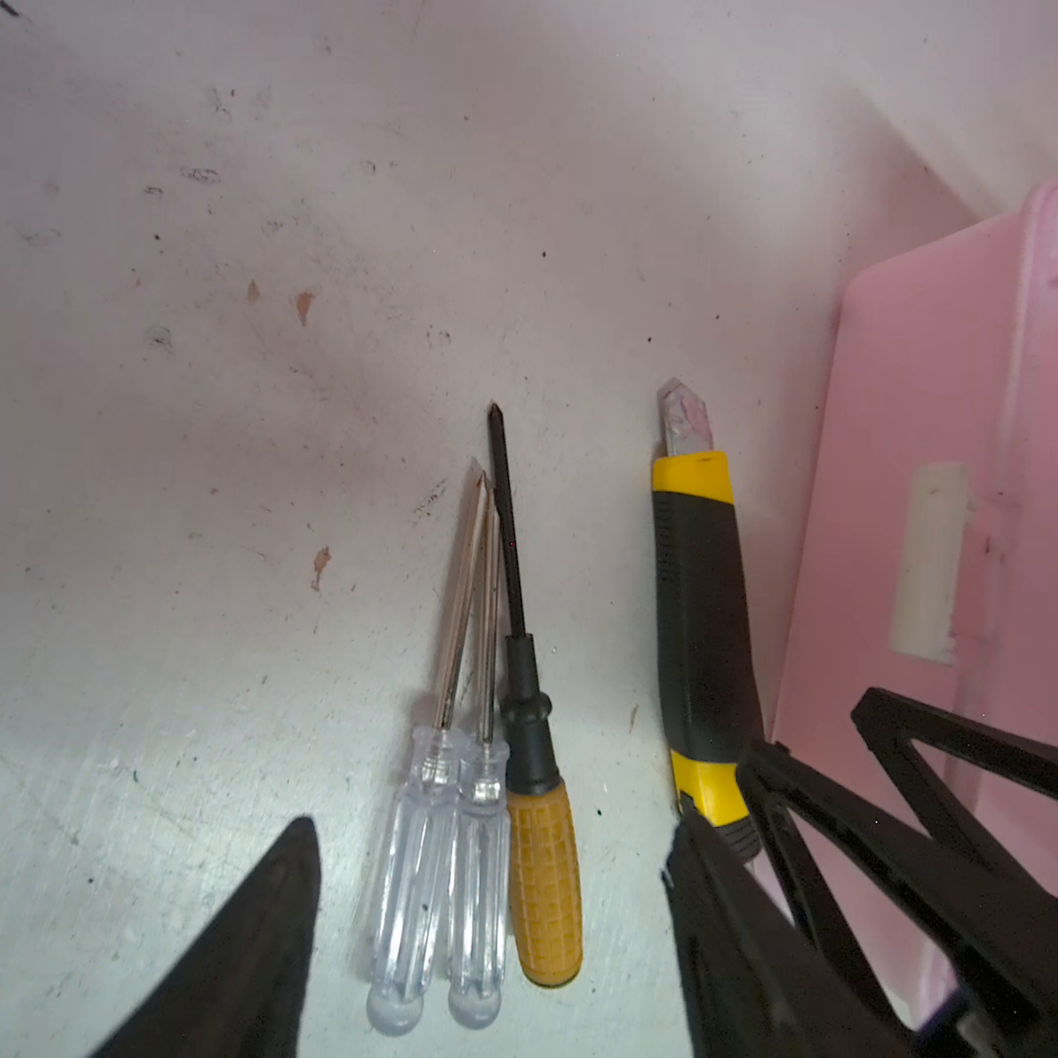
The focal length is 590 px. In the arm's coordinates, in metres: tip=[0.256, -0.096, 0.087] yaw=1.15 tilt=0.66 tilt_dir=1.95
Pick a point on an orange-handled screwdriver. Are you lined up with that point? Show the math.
Orange-handled screwdriver: at (543, 889)
Where the gripper would land if it went straight down: (348, 714)
Offset right in the picture ≈ 0.052 m
Offset up in the picture ≈ -0.051 m
Picture right, in the arm's axes = (cos(yaw), sin(yaw)) = (cos(1.15), sin(1.15)) = (0.408, 0.913)
Picture up, in the arm's axes = (-sin(yaw), cos(yaw)) = (-0.913, 0.408)
Move = offset right × picture right + offset up × picture up = 0.052 × (0.408, 0.913) + (-0.051) × (-0.913, 0.408) = (0.068, 0.027) m
New position = tip + move = (0.256, -0.096) + (0.068, 0.027) = (0.324, -0.069) m
Length of the move = √(0.068² + 0.027²) = 0.073 m
Lined up (within 0.02 m)? 0.073 ≥ 0.02, so no
